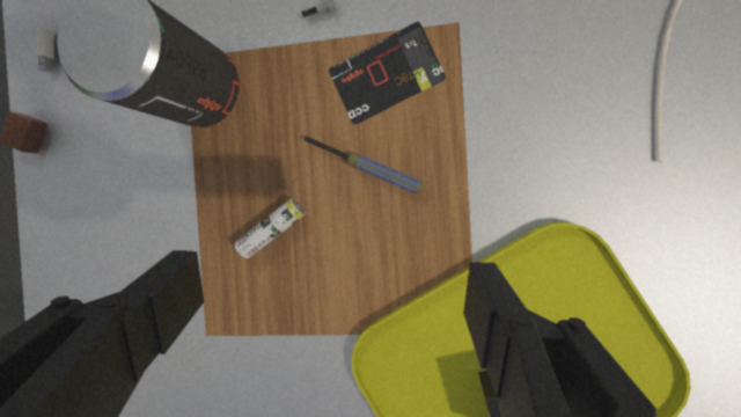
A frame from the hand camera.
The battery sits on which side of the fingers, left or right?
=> Left
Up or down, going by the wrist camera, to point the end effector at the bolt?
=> Up
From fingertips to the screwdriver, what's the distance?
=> 177 millimeters
